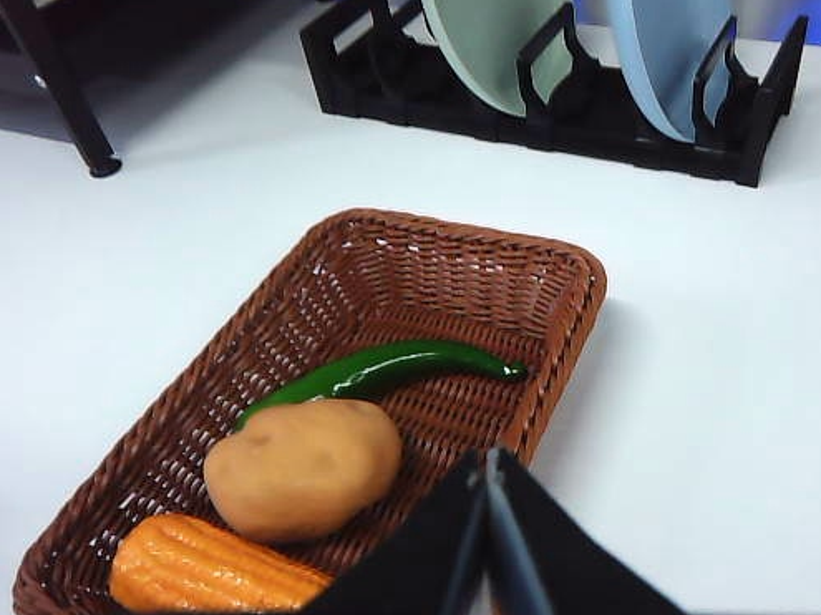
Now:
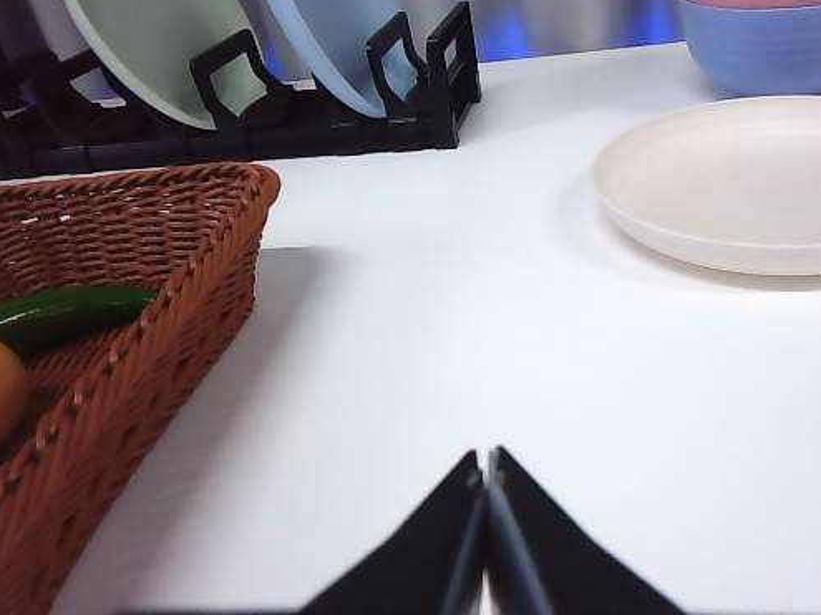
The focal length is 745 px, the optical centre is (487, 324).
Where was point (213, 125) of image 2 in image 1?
[523, 112]
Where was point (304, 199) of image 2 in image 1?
[600, 224]
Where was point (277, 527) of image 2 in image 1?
out of view
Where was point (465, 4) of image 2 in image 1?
[803, 21]
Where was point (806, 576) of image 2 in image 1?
out of view
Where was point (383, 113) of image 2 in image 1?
[692, 140]
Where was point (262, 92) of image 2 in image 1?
[569, 67]
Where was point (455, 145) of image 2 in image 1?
[756, 182]
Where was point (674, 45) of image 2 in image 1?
out of view
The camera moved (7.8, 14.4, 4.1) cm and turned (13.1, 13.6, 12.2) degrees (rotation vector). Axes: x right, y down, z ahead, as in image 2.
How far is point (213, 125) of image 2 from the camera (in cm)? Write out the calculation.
In image 1: (523, 112)
Lens distortion: small
Corrected for the turn = (523, 112) rotated by (-13.1, -13.6, -12.2) degrees = (320, 301)
Parallax in y = 301 - 125 = 176 px
Pixels from centre = 301 - 324 = -23 px
Depth = (focal length * move down - pixels from centre * move ahead) / parallax = (745 * 14.4 - (-23) * 4.1) / 176 = (10728 - (-94.3)) / 176 = 10822.3 / 176 = 61.5 cm
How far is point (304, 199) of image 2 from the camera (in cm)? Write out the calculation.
In image 1: (600, 224)
Lens distortion: small
Corrected for the turn = (600, 224) rotated by (-13.1, -13.6, -12.2) degrees = (417, 392)
Parallax in y = 392 - 199 = 193 px
Pixels from centre = 392 - 324 = 68 px
Depth = (focal length * move down - pixels from centre * move ahead) / parallax = (745 * 14.4 - 68 * 4.1) / 193 = (10728 - 278.8) / 193 = 10449.2 / 193 = 54.1 cm
